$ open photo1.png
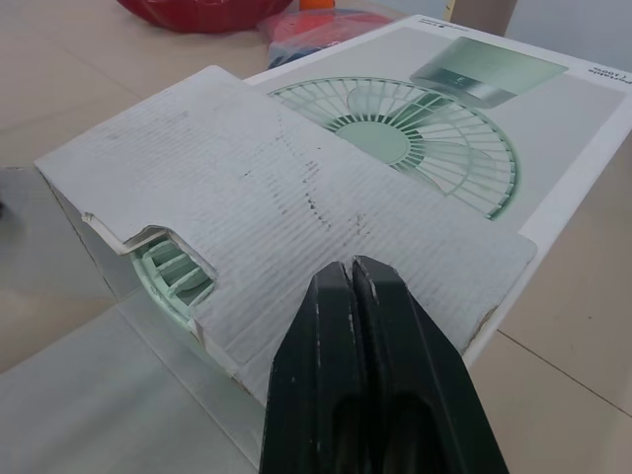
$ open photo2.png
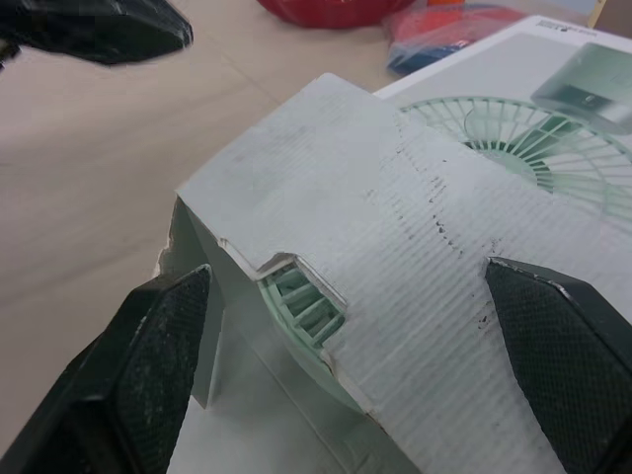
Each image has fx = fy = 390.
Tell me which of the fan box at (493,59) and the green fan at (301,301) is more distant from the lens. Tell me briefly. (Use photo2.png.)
The fan box sits farther back.
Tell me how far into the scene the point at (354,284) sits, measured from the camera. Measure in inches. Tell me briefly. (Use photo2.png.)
It's 4.3in away.
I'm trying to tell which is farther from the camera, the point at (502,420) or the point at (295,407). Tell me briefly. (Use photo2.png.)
The point at (295,407) is further away.
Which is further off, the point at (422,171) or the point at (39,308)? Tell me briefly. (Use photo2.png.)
Probably the point at (39,308).
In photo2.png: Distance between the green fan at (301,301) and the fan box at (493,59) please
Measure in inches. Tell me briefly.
It's about 7.0in.
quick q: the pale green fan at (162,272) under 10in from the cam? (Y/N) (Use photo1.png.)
Y.
